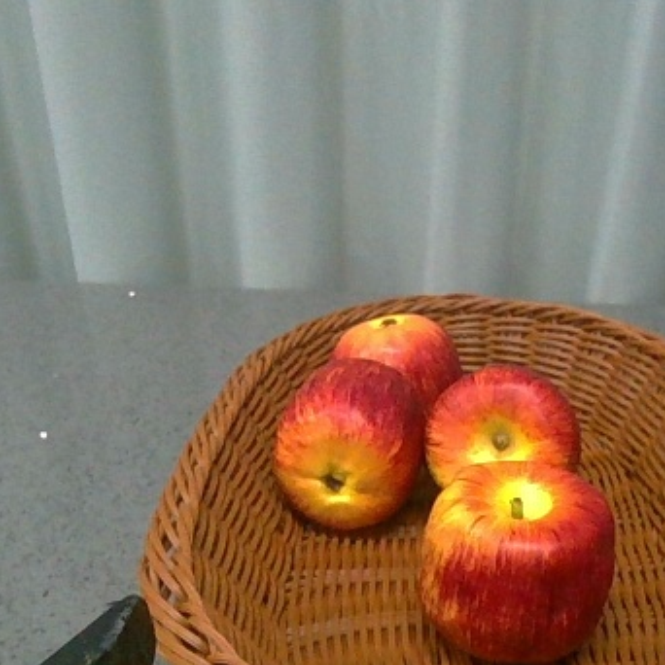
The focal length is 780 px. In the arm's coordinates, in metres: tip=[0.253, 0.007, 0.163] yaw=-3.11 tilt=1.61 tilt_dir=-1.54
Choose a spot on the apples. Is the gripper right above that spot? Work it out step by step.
Apples: at (518, 560)
Where the gripper would land: below the image
Gap right in the image ≈ 0.032 m
Gap up in the image ≈ 0.120 m
Image right, in the arm's axes = (cos(yaw), sin(yaw)) = (cos(-3.11), sin(-3.11)) = (-1.000, -0.032)
Image up, in the arm's axes = (-sin(yaw), cos(yaw)) = (0.032, -1.000)
Move = gap right × image right + gap up × image up = 0.032 × (-1.000, -0.032) + 0.120 × (0.032, -1.000) = (-0.028, -0.121) m
Target = tip + move = (0.253, 0.007) + (-0.028, -0.121) = (0.225, -0.114) m
Length of the move = √((-0.028)² + (-0.121)²) = 0.124 m
Lined up (within 0.02 m)? 0.124 ≥ 0.02, so no
